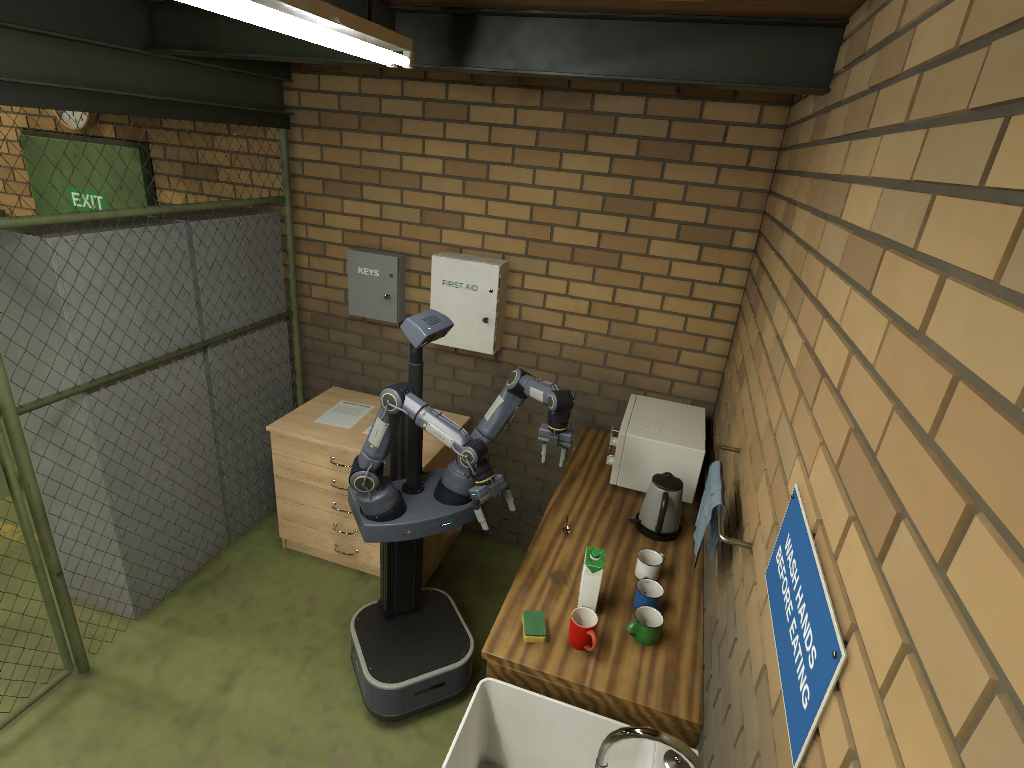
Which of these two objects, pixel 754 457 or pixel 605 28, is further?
pixel 605 28

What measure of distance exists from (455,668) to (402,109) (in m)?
2.56

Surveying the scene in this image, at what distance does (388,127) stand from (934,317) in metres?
2.68

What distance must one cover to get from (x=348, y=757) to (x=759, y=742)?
71.41 inches

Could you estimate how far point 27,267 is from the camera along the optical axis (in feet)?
6.27

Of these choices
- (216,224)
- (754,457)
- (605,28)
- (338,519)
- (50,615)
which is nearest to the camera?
(754,457)

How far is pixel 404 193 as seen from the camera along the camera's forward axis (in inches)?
113.42

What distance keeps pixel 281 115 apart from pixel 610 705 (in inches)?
117.33

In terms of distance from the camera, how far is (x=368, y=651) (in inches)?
92.60

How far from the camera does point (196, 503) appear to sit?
2.92 metres

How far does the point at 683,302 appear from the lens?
264.6 cm

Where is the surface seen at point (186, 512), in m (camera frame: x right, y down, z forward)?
(-1.657, 0.654, 2.866)

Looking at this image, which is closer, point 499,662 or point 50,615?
point 499,662

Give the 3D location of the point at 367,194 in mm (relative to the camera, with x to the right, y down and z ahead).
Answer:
(-756, -991, 2944)

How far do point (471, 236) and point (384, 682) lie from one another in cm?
204.9

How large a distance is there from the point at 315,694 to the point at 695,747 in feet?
5.46

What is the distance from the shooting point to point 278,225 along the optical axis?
309.4 cm

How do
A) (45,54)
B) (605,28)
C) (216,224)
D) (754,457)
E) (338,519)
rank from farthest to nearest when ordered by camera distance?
(338,519), (216,224), (45,54), (605,28), (754,457)

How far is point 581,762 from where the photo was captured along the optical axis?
1.57 metres

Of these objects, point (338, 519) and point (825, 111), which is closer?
point (825, 111)

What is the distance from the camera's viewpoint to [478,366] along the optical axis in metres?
3.10

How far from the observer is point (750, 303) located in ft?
7.53

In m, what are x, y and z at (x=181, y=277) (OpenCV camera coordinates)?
(-1.503, -0.484, 2.559)
